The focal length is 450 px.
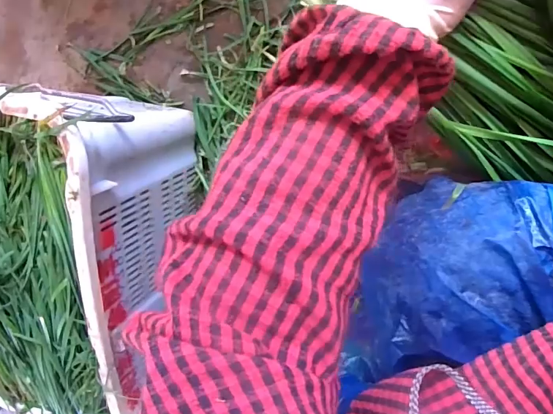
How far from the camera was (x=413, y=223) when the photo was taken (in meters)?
0.301

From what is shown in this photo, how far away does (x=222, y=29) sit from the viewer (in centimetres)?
76.1

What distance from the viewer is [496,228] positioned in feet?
0.854

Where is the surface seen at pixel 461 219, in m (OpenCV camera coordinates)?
(0.120, 0.009, 0.277)

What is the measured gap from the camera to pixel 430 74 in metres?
0.232

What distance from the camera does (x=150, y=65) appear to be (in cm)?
84.7

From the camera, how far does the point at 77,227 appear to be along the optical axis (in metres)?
0.519

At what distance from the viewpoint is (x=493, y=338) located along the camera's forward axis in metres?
0.281

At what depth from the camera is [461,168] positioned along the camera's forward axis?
36.8cm

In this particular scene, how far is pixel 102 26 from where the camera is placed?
2.896ft
